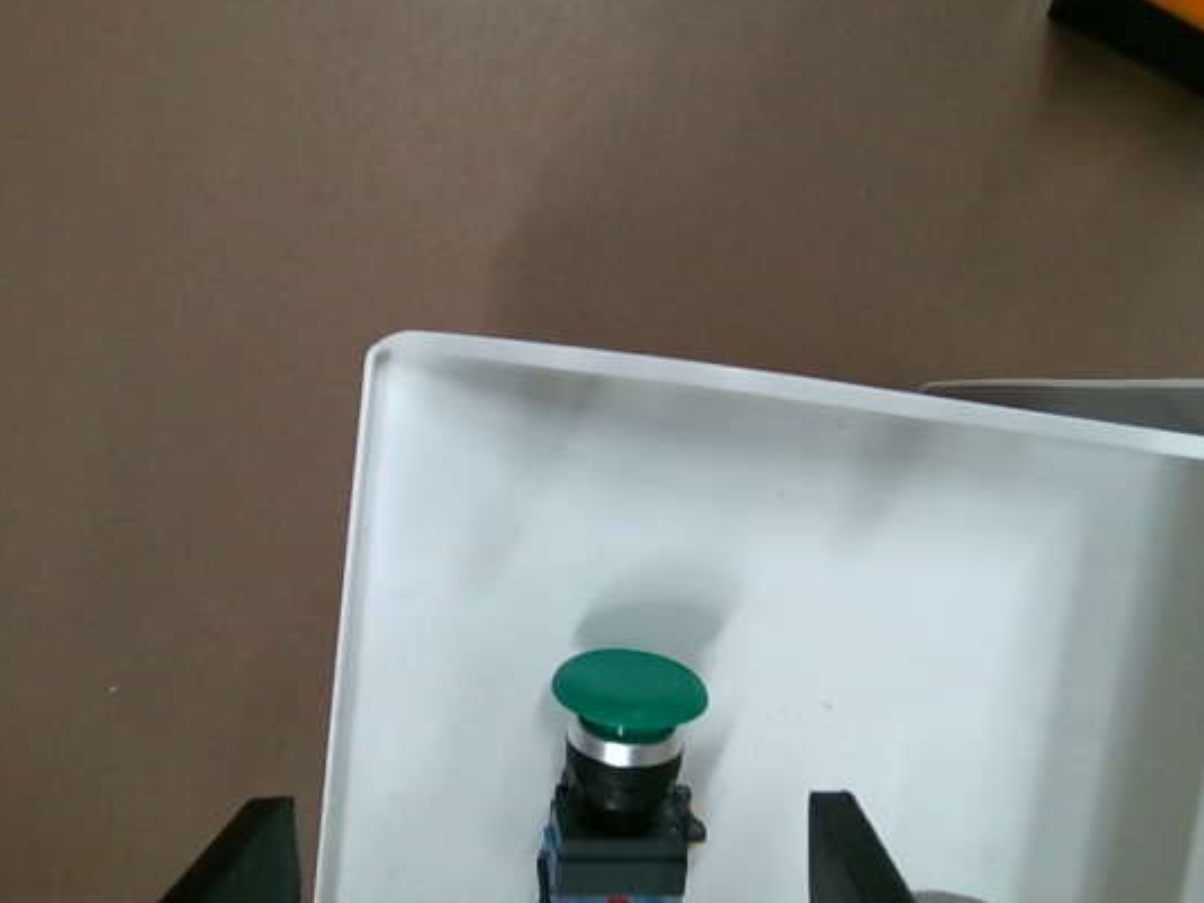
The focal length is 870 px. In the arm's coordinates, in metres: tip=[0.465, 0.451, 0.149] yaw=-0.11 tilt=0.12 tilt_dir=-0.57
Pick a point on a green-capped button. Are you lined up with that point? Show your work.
Green-capped button: at (627, 816)
Where the gripper would land: (539, 676)
Gap right in the image ~ 0.020 m
Gap up in the image ~ -0.027 m
Image right, in the arm's axes = (cos(yaw), sin(yaw)) = (cos(-0.11), sin(-0.11)) = (0.994, -0.110)
Image up, in the arm's axes = (-sin(yaw), cos(yaw)) = (0.110, 0.994)
Move = gap right * image right + gap up * image up = 0.020 * (0.994, -0.110) + (-0.027) * (0.110, 0.994) = (0.017, -0.029) m
New position = tip + move = (0.465, 0.451) + (0.017, -0.029) = (0.482, 0.422) m
Length of the move = sqrt(0.017**2 + (-0.029)**2) = 0.034 m
Lined up (within 0.02 m)? 0.034 >= 0.02, so no
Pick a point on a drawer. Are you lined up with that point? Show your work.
Drawer: at (448, 625)
Where the gripper would land: (539, 676)
Gap right in the image ~ -0.023 m
Gap up in the image ~ 0.017 m
Image right, in the arm's axes = (cos(yaw), sin(yaw)) = (cos(-0.11), sin(-0.11)) = (0.994, -0.110)
Image up, in the arm's axes = (-sin(yaw), cos(yaw)) = (0.110, 0.994)
Move = gap right * image right + gap up * image up = -0.023 * (0.994, -0.110) + 0.017 * (0.110, 0.994) = (-0.021, 0.019) m
New position = tip + move = (0.465, 0.451) + (-0.021, 0.019) = (0.444, 0.470) m
Length of the move = sqrt((-0.021)**2 + 0.019**2) = 0.028 m
Lined up (within 0.02 m)? 0.028 >= 0.02, so no
